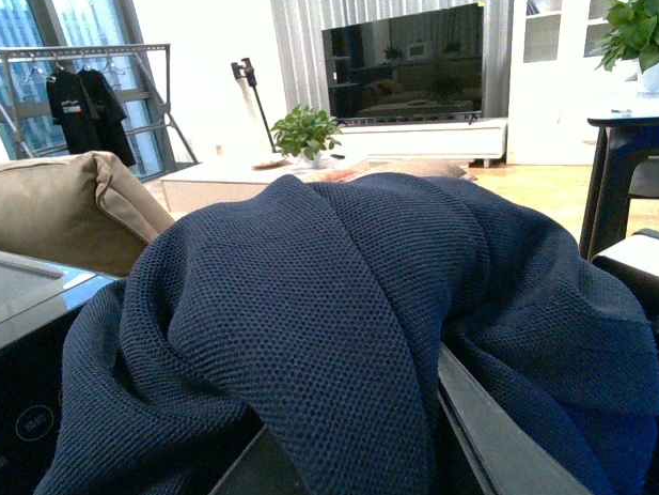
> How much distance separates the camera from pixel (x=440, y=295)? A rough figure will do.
It's roughly 80mm from the lens.
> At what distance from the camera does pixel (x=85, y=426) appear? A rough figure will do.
Somewhere near 72mm.
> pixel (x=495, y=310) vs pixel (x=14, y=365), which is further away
Pixel (x=14, y=365), by depth.
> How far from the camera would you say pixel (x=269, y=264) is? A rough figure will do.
Somewhere near 73mm.
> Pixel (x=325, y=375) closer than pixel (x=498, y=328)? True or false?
true
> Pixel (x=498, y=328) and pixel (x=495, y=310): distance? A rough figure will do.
~6mm
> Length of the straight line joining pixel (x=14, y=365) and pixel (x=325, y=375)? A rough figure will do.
Looks like 231mm.
